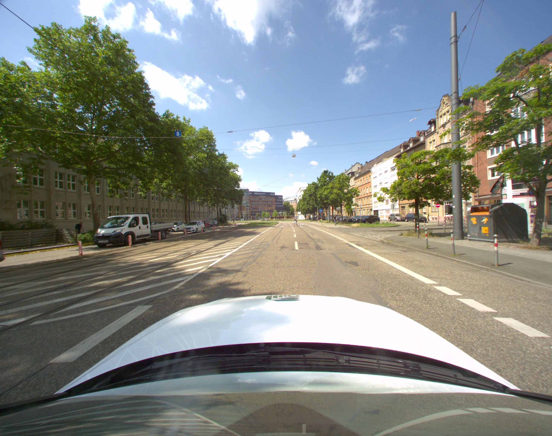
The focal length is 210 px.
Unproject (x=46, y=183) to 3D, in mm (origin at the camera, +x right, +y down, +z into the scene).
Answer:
(-25986, -3620, 22949)

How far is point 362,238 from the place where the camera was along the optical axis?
48.6 ft

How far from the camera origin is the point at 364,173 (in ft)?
222

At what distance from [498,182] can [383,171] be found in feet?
153

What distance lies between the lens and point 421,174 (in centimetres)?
1221

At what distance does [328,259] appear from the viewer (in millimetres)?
7633

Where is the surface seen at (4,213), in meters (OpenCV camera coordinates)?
(-25.59, -0.32, 19.20)

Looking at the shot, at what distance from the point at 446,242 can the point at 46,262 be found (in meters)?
18.0

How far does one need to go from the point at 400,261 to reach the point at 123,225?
16.5m

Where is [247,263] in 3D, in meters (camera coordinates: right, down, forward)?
(-1.14, 1.61, 7.25)

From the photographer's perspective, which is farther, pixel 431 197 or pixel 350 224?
pixel 350 224

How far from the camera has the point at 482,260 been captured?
6.64 m

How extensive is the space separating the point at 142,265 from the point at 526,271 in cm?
1150

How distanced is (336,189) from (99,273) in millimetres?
33126

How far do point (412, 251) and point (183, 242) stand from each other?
14303 millimetres

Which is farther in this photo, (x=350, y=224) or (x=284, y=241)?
(x=350, y=224)

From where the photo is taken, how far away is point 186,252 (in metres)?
10.2

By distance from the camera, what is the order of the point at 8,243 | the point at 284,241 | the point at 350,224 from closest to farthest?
the point at 8,243, the point at 284,241, the point at 350,224

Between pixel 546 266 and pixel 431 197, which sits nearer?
pixel 546 266

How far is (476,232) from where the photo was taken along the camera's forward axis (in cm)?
1001

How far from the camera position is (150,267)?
7106 mm

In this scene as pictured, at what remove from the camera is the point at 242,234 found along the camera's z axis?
66.9 feet

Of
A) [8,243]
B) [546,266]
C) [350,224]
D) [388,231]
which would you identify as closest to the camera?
[546,266]
